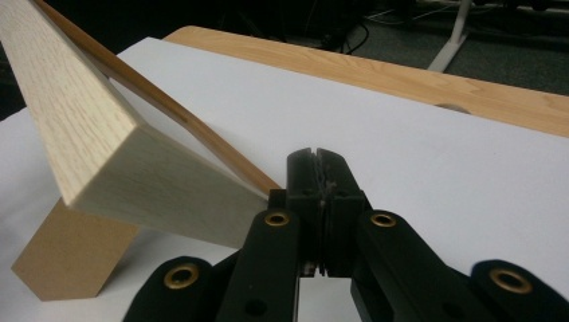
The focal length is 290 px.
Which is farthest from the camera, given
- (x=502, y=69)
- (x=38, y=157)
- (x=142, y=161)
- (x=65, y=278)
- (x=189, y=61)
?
(x=502, y=69)

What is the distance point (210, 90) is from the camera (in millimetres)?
408

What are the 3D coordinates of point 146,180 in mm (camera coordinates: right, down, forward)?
(-32, 5, 67)

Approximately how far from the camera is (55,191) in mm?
319

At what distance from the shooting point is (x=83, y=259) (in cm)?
20.8

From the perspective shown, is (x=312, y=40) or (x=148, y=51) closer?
(x=148, y=51)

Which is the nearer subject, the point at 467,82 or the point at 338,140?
the point at 338,140

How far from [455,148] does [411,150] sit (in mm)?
41

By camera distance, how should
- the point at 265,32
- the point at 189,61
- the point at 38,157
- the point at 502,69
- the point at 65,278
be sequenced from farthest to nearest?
the point at 265,32
the point at 502,69
the point at 189,61
the point at 38,157
the point at 65,278

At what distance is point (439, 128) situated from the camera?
0.30 metres

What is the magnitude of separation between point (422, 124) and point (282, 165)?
0.15 meters

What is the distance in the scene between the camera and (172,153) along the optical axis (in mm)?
69

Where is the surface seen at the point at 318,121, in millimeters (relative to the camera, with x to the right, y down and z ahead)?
(40, -45, 333)

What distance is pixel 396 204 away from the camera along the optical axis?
0.812 feet

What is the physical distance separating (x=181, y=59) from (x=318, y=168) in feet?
1.50

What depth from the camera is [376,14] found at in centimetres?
181.0

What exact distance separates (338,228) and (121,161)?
5.5 centimetres

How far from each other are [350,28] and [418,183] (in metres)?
1.68

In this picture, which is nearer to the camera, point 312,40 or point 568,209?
point 568,209

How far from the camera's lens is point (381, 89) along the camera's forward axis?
1.267 ft

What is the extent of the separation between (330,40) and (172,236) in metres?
1.58

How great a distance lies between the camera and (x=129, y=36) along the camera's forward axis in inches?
40.84

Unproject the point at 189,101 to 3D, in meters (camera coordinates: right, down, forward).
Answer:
(-0.128, -0.081, 0.398)
